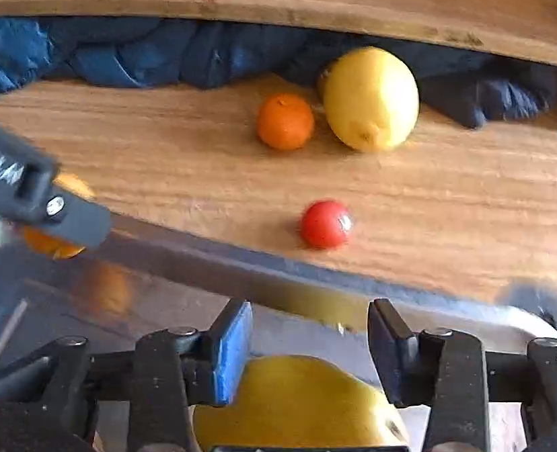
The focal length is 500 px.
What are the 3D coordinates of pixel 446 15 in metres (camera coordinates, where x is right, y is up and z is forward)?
(0.104, 0.131, 0.284)

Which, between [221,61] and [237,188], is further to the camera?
[221,61]

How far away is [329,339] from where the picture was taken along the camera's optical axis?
21.4 cm

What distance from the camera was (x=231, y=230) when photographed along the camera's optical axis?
25.2 centimetres

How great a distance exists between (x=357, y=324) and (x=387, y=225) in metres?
0.07

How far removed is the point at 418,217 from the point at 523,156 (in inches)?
4.07

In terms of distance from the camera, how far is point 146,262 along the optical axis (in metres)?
0.23

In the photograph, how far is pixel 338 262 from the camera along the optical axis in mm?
242

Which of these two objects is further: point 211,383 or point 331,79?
point 331,79

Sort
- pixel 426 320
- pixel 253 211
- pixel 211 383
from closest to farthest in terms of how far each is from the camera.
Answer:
pixel 211 383
pixel 426 320
pixel 253 211

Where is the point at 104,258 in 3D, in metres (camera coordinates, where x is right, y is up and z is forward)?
(-0.083, -0.016, 0.231)

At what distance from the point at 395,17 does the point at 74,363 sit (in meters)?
0.27

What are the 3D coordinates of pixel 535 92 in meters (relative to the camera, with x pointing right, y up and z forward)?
(0.178, 0.091, 0.308)

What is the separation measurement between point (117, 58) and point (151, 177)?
102 mm

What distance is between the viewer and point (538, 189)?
283 millimetres

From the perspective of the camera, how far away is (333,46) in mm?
313

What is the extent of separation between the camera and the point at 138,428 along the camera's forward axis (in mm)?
65

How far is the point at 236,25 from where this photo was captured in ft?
0.98

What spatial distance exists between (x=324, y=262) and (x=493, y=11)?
0.686 feet

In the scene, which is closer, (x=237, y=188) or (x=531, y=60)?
(x=237, y=188)

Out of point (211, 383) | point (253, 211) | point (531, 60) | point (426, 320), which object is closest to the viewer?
point (211, 383)

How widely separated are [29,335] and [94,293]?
0.04 m

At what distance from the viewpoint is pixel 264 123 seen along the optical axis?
0.921 ft
